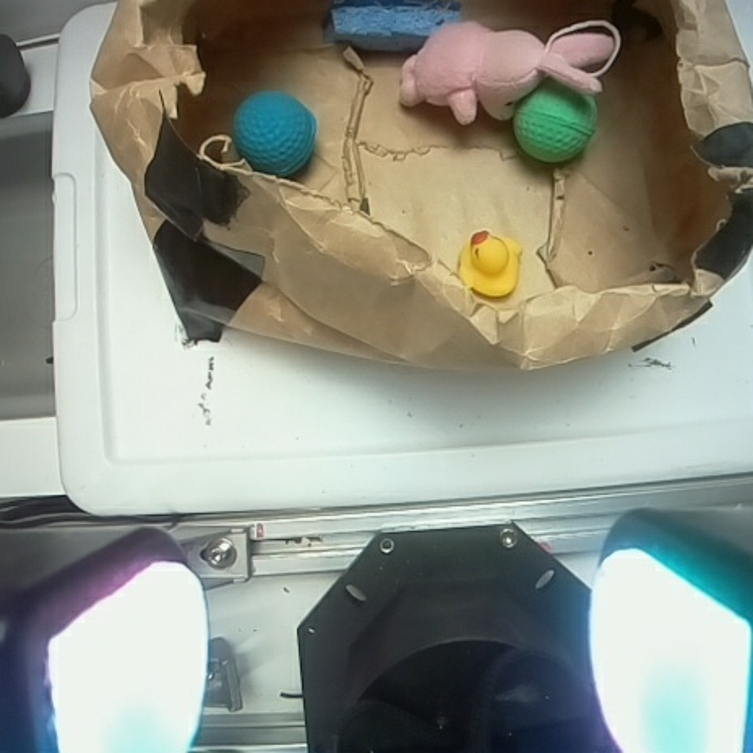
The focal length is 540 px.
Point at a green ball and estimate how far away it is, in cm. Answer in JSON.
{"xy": [555, 122], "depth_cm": 25.1}
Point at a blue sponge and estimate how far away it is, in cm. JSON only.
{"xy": [395, 20], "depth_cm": 26.9}
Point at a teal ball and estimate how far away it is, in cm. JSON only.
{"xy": [275, 133], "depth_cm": 25.4}
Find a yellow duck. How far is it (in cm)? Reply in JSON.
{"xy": [490, 263], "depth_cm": 26.7}
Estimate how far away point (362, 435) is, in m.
0.281
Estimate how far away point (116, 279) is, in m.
0.287
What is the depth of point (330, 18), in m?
0.276
